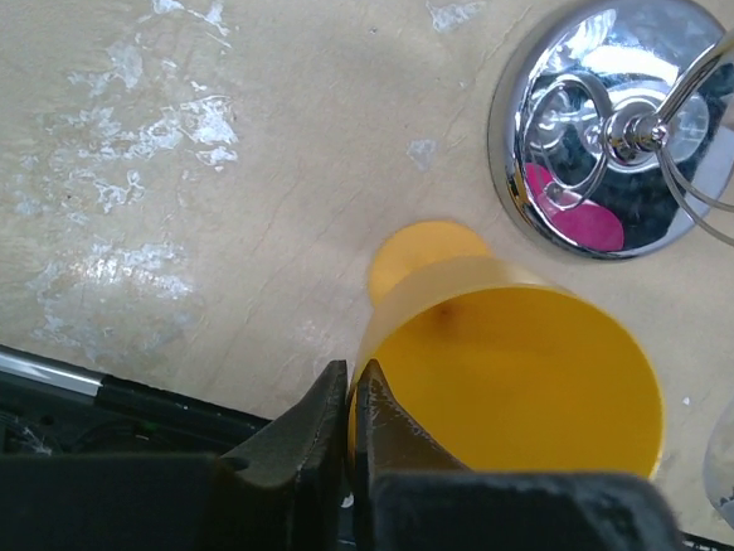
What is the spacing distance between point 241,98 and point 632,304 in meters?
0.26

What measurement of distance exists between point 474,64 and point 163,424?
265mm

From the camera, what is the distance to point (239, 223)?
267mm

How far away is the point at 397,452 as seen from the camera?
0.261ft

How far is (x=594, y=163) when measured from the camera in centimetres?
26.3

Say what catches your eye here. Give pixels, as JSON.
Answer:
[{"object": "yellow wine glass", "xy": [514, 372]}, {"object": "wine glass rack", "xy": [627, 120]}]

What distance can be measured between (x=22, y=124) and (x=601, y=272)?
326 mm

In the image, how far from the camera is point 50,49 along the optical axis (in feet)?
0.78

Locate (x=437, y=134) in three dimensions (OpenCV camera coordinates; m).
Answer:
(0.039, -0.077, 0.267)

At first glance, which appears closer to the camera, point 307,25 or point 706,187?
point 307,25

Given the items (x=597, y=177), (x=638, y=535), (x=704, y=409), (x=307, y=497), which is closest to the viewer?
(x=638, y=535)

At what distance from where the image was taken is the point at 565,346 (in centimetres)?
17.0

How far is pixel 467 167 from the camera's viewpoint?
27.3cm

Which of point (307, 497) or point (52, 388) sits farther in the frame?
point (52, 388)

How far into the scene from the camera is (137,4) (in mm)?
238

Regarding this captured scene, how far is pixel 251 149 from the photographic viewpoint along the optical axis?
258 mm

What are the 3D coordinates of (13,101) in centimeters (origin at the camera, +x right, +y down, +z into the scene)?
(-17.1, -8.4, 24.1)

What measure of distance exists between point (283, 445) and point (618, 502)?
0.201 feet
